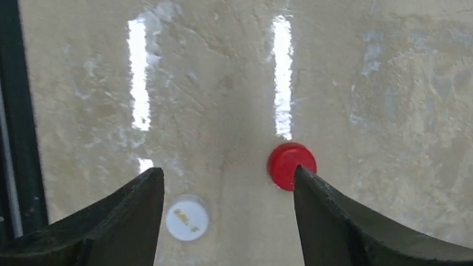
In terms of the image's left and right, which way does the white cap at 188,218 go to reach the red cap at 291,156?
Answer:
Right
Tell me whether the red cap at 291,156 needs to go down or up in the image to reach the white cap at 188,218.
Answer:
Down
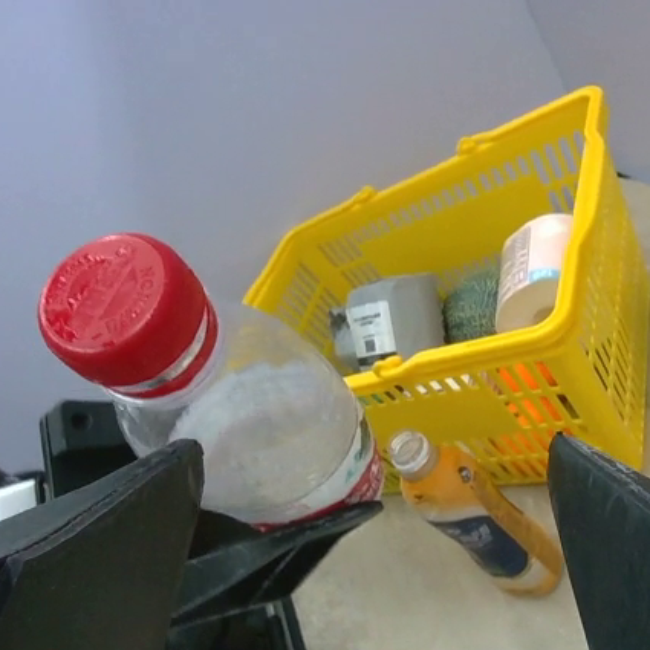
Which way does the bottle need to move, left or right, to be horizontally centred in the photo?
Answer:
Left
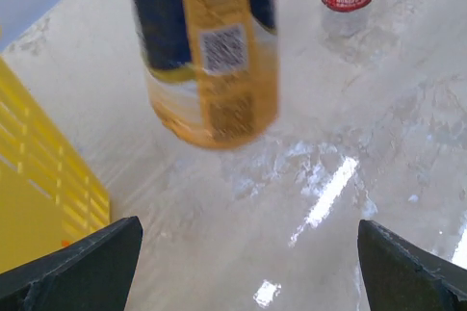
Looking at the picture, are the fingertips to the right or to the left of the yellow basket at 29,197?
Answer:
Right
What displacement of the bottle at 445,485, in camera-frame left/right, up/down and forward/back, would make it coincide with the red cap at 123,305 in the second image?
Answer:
Left: 0.099 m, up: 0.094 m and back: 0.331 m
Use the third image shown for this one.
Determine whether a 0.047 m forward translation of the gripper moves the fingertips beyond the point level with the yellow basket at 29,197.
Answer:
No
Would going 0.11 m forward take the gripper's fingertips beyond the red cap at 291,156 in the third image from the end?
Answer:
Yes
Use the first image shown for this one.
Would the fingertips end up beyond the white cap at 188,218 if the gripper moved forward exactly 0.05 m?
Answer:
Yes
